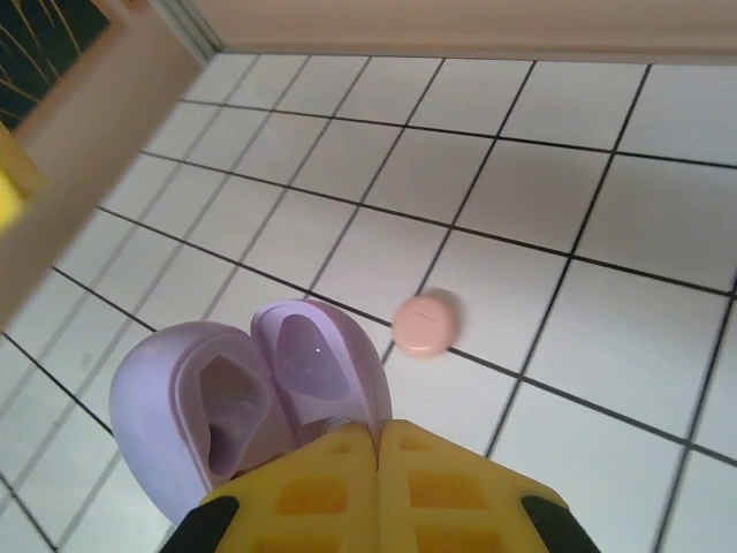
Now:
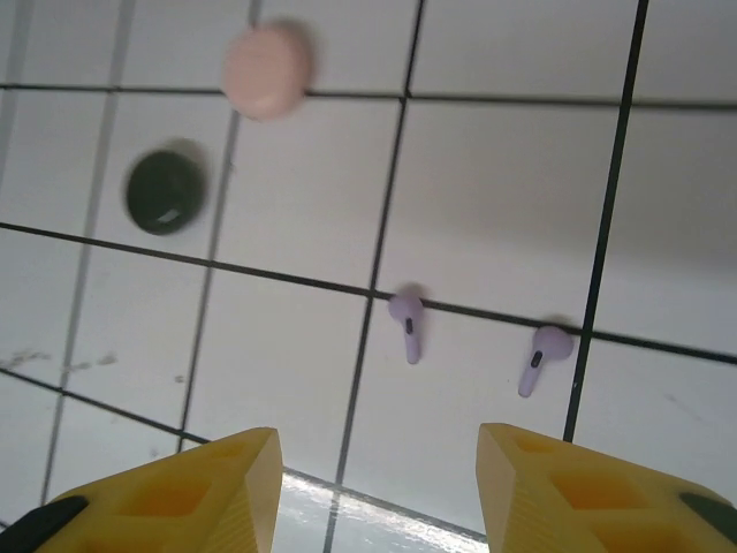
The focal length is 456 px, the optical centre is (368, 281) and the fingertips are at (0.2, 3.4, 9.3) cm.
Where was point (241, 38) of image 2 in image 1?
[413, 300]
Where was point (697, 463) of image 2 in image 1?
out of view
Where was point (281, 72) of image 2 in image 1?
[436, 332]
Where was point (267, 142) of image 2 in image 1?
[410, 371]
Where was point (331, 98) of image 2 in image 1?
[464, 357]
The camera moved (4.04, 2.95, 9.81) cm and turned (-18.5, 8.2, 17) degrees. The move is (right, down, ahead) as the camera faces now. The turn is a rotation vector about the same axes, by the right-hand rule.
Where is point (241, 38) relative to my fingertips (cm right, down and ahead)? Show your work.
Same point in image 1: (413, 300)
Lens distortion: small
With the camera's turn undone = (413, 300) rotated by (18.5, -8.2, -17) degrees = (330, 147)
Disparity in y = 147 - 38 = 109 px
Pixels from centre = 147 - 281 = -134 px
Depth = (focal length * move down - pixels from centre * move ahead) / disparity = (456 * 2.95 - (-134) * 9.81) / 109 = (1345.2 - (-1314.54)) / 109 = 2659.74 / 109 = 24.4 cm
Right of the camera = (x - centre x) * depth / focal length = (241 - 368) * 24.4 / 456 = -6.8 cm
Down from the camera = (y - centre y) * depth / focal length = (38 - 281) * 24.4 / 456 = -13.0 cm
Offset = (right, down, depth) - fingertips = (-6.8, -13.0, 24.4) - (0.2, 3.4, 9.3) = (-7.0, -16.4, 15.1) cm
Is that point where the fingertips would close? no
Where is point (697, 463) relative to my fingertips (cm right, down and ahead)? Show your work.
Same point in image 1: out of view, so can't triangulate
Depth by eye ≈ 17.9 cm
Right of the camera ≈ 13.1 cm
Down from the camera ≈ 7.2 cm
Offset = (right, down, depth) - fingertips = (13.1, 7.2, 17.9) - (0.2, 3.4, 9.3) = (12.9, 3.8, 8.6) cm
Is that point where the fingertips would close? no
